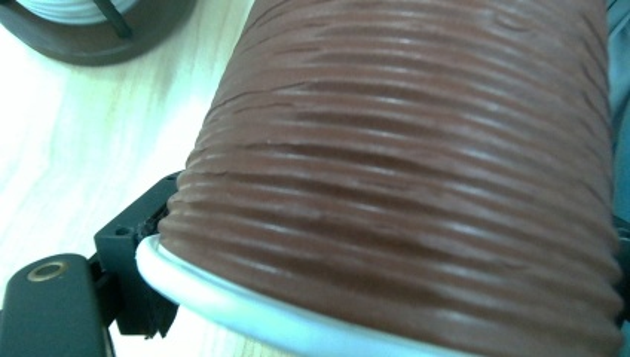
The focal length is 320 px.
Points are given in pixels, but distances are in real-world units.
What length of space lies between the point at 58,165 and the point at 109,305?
140 mm

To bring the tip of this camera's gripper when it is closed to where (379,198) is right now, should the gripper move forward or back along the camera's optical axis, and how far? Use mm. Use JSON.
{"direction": "back", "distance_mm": 62}

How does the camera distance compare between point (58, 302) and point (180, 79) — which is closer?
point (58, 302)

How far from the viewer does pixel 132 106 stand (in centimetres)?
17.7

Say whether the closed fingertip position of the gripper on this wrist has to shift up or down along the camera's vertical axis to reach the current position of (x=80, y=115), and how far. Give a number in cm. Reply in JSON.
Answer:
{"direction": "up", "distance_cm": 3.6}

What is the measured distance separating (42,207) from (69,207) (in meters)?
0.013

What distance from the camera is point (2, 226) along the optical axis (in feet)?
0.524

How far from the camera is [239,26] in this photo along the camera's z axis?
192 millimetres

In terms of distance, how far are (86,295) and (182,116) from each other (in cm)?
13.5

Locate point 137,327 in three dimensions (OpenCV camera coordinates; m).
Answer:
(-0.041, 0.034, 0.073)

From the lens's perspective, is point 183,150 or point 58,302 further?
point 183,150

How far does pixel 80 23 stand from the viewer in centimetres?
16.8

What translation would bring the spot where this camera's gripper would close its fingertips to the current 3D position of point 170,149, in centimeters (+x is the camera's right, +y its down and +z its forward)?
(-8.9, -1.8, 6.3)

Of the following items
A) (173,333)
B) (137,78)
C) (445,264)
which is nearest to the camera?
(445,264)

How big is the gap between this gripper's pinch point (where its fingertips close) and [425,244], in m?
0.064

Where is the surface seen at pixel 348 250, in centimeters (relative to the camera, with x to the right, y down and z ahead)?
(0.5, 1.1, 4.9)

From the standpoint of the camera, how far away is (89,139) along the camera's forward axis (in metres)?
0.172

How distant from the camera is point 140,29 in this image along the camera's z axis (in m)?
0.175

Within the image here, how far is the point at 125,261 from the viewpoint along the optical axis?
0.227 ft

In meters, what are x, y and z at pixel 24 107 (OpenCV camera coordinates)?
(-0.155, -0.038, 0.171)

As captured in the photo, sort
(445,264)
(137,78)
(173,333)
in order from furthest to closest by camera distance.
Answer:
1. (137,78)
2. (173,333)
3. (445,264)

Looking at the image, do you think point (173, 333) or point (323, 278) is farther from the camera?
point (173, 333)

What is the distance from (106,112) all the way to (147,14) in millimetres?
59

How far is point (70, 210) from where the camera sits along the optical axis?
0.538 feet

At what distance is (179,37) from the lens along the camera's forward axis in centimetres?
18.7

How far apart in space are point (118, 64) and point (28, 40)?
42 millimetres

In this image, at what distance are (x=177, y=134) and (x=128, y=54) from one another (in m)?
0.053
